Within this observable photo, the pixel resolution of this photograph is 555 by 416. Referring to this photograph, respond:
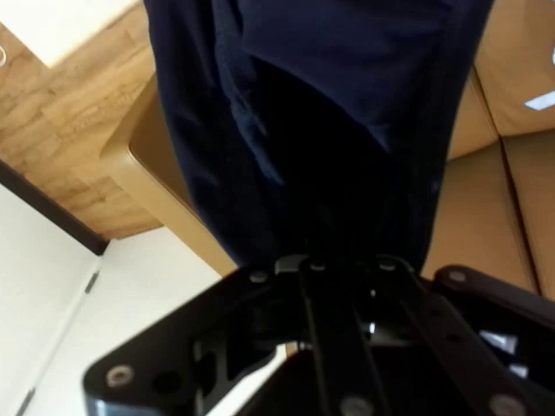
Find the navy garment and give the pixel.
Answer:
[344,75]

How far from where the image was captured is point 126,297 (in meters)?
1.911

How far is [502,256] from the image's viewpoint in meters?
0.898

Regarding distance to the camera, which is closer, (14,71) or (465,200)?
(465,200)

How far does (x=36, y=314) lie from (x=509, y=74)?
6.613ft

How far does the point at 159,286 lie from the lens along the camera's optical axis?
1841 millimetres

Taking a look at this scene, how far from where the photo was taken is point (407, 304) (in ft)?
0.341

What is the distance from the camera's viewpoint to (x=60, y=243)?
6.798 feet

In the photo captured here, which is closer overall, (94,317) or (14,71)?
(14,71)

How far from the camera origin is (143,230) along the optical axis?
2.185 m

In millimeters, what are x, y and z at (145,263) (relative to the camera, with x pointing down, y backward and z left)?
(266, -2006, 637)

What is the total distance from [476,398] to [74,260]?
2.321m

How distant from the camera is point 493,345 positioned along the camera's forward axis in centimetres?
11.7

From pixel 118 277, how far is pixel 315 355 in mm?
2141

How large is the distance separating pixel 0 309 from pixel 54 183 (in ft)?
1.988

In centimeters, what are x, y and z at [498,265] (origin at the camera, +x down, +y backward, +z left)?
(11.8, -89.3, -44.9)

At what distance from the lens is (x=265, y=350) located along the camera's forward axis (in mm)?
123

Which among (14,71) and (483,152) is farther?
(14,71)
